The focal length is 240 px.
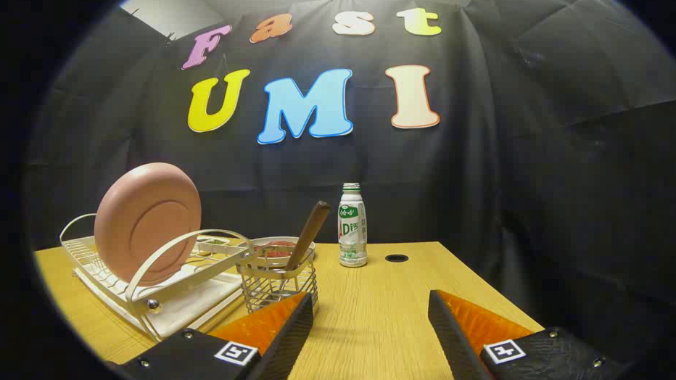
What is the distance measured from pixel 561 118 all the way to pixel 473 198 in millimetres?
409

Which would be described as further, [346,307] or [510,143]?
[510,143]

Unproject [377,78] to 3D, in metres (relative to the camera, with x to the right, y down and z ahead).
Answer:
(0.128, -0.469, 0.773)

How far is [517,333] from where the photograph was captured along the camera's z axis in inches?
2.48

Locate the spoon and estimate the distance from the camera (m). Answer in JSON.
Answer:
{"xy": [307, 234], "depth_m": 0.241}

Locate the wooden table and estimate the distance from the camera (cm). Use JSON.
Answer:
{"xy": [382, 366], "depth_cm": 14.4}

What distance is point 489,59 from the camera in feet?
2.057

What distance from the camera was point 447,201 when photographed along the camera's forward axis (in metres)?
0.700

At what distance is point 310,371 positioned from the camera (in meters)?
0.138

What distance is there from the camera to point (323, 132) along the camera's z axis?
2.559ft

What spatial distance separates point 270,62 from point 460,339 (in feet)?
3.587

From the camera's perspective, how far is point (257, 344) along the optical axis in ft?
0.257

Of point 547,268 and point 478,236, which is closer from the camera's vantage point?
point 547,268

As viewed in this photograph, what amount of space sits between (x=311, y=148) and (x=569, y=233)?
2.648ft

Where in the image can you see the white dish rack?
(121, 279)

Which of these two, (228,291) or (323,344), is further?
(228,291)

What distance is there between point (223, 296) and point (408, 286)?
271mm

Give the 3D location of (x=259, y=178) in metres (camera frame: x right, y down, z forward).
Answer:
(-0.272, -0.049, 0.788)

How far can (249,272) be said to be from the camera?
0.235 m

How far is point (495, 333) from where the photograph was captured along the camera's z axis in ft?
0.226
